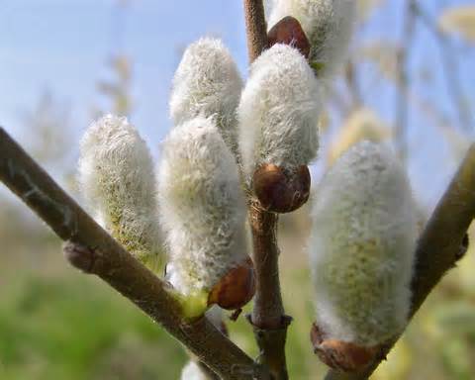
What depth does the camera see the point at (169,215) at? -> 96 millimeters
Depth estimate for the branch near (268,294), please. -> 107 millimeters
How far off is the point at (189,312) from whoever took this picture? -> 96 millimeters
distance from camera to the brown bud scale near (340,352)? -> 92 millimeters
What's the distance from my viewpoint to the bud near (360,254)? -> 87 millimeters
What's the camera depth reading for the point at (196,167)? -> 93 millimeters
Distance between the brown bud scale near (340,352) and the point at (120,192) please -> 28 millimeters
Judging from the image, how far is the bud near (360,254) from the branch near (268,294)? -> 21 millimeters
